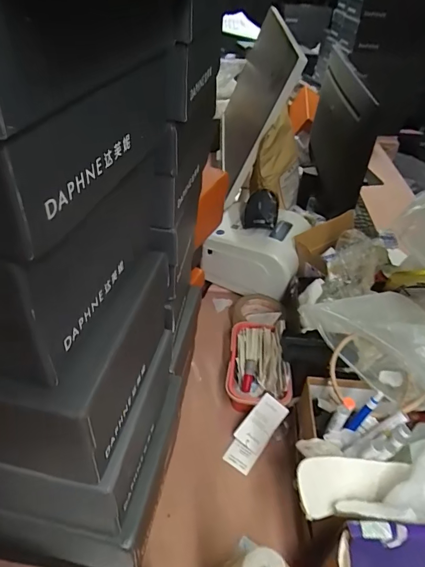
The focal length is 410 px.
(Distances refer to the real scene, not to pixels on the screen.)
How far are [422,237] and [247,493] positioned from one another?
422mm

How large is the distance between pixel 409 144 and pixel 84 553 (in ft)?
7.52

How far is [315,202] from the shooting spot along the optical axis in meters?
1.17

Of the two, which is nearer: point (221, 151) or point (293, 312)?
point (293, 312)

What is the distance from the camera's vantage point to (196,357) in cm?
73.8

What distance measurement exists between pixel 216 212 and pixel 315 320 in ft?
0.80

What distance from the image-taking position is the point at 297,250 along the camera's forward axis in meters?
0.80

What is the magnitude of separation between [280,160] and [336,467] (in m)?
0.67

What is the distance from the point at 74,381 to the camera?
0.24 meters

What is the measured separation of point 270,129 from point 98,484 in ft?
2.36

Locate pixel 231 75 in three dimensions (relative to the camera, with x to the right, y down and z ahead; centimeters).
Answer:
(6.4, -71.4, 139.7)

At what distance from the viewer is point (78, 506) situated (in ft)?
1.06

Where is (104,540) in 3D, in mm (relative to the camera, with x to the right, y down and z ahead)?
(-93, 220, 349)

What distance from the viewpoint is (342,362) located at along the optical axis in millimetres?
583

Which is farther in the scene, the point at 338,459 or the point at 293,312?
the point at 293,312

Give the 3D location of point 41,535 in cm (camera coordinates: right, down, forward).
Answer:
(-15.8, 23.2, 37.5)

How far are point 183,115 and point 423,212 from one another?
367 mm

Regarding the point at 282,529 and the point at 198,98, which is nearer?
the point at 198,98

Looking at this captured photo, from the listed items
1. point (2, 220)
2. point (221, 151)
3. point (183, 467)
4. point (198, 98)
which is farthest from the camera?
point (221, 151)

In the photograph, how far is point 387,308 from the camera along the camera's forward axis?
61.0cm

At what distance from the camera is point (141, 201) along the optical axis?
1.128ft

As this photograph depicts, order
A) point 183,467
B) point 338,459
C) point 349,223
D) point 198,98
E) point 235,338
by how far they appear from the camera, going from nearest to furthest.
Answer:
point 198,98 < point 338,459 < point 183,467 < point 235,338 < point 349,223

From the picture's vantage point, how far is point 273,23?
1141mm
